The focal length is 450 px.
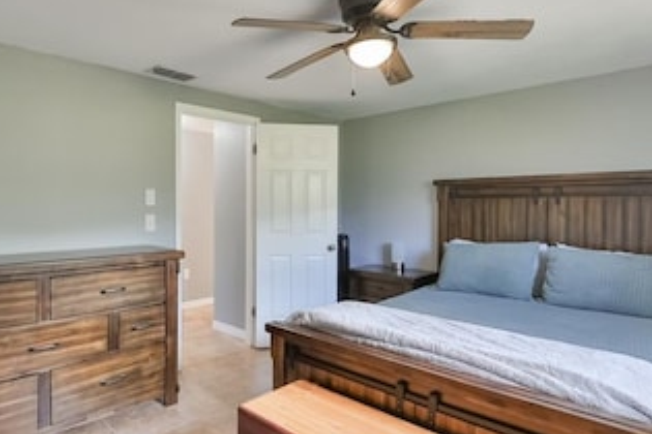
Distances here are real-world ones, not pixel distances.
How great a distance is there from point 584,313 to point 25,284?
3.23m

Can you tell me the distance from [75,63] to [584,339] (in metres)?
3.35

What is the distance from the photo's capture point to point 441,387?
1.79 metres

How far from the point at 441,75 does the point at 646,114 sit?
1.36 meters

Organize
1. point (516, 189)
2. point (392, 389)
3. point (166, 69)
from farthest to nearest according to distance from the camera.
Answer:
point (516, 189) → point (166, 69) → point (392, 389)

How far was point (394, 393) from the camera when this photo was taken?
6.43 ft

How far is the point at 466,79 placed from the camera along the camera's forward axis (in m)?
3.56

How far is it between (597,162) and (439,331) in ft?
7.36

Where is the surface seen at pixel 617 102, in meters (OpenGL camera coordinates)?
(1.98, 0.81, -3.50)

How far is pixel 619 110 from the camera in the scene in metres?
3.49

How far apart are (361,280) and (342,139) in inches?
63.1

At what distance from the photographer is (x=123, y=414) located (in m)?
2.64

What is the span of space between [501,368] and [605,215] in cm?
225

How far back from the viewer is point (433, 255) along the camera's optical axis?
4.35 m

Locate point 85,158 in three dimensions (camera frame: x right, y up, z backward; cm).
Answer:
(-166, 40, -285)

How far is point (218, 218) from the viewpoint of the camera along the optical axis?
458 cm

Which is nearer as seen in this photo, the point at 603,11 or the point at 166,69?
the point at 603,11

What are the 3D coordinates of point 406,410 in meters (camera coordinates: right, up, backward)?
(0.30, -0.80, -1.93)

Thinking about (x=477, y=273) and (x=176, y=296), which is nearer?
(x=176, y=296)

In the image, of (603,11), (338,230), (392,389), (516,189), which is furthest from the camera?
(338,230)

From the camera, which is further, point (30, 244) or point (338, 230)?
point (338, 230)

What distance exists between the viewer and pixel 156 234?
332cm

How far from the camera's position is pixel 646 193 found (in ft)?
11.1
